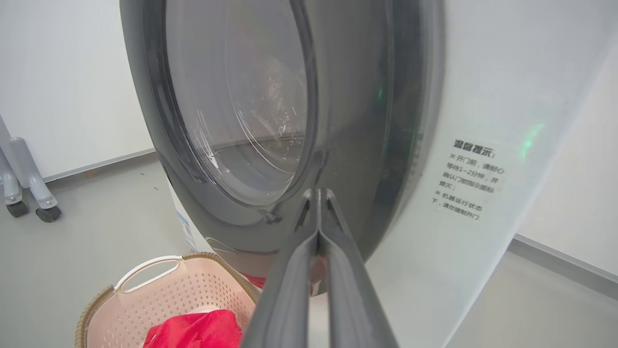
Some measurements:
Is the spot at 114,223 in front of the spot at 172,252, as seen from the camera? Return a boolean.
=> false
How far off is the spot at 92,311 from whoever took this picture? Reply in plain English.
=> Around 298 millimetres.
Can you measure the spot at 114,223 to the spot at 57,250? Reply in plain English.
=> roughly 136 millimetres
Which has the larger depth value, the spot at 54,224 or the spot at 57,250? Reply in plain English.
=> That's the spot at 54,224.
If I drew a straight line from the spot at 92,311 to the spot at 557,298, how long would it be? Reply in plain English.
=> My estimate is 785 millimetres.
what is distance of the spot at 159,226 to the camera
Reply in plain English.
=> 653 millimetres or so.
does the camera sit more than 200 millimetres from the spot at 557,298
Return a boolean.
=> true
